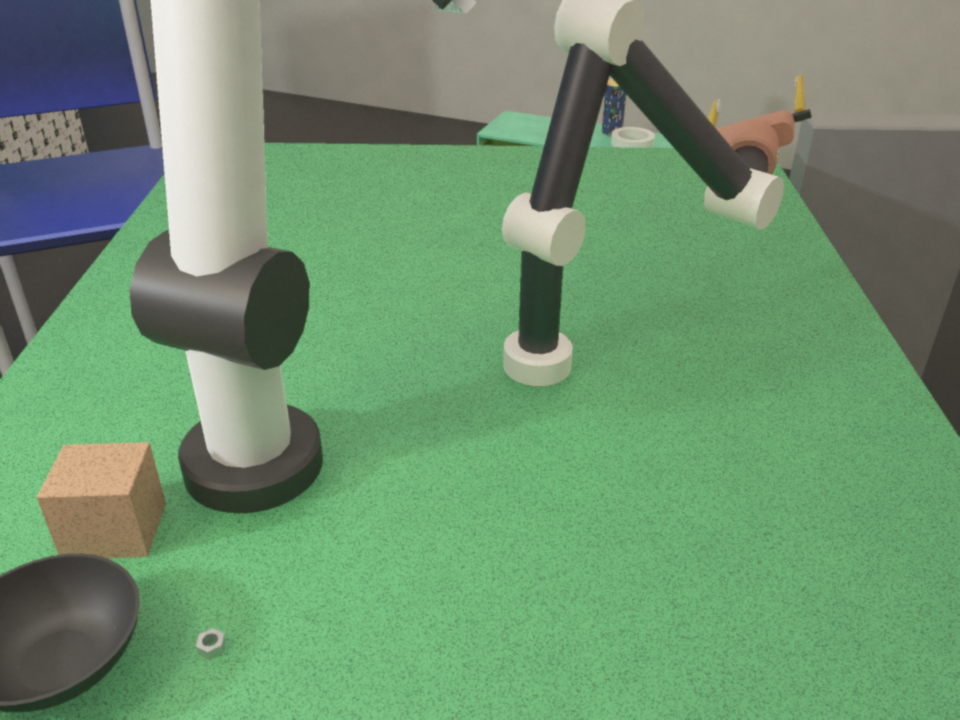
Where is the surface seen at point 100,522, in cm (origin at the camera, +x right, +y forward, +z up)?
(-31.6, 74.0, -13.5)

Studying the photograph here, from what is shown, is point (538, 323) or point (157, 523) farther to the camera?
point (538, 323)

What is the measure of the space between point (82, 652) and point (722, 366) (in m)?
0.699

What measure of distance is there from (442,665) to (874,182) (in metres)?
1.283

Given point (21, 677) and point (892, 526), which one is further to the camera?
point (892, 526)

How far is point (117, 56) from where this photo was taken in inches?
75.74

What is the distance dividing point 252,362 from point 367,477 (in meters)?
0.189

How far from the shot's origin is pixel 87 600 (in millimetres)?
709

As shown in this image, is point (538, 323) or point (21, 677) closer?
point (21, 677)

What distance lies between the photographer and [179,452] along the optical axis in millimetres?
831

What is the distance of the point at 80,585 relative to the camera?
0.711m

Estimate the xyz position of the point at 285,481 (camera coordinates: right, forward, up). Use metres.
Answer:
(-0.176, 0.804, -0.110)

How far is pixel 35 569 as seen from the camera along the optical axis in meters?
0.702

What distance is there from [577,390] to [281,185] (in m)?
0.692

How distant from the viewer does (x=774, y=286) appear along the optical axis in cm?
115.7

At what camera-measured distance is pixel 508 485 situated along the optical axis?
0.843 metres

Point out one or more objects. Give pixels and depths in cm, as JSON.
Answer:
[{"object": "box", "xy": [103, 500], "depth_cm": 72.7}]

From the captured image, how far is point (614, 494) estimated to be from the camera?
83.3 cm
